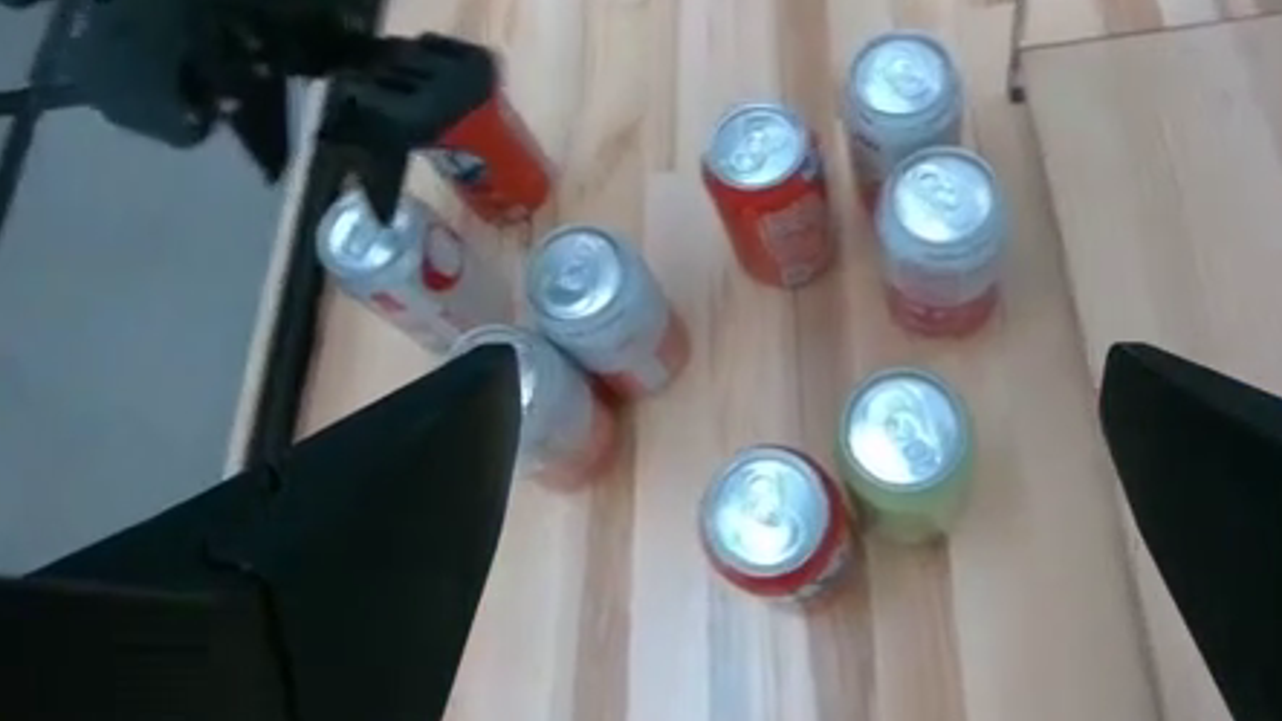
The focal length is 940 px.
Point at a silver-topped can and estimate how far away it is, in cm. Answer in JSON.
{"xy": [907, 432], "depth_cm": 40.5}
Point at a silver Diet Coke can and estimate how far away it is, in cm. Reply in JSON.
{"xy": [939, 201], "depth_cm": 46.1}
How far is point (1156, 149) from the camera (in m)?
0.534
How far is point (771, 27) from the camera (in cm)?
69.2
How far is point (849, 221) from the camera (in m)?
0.599
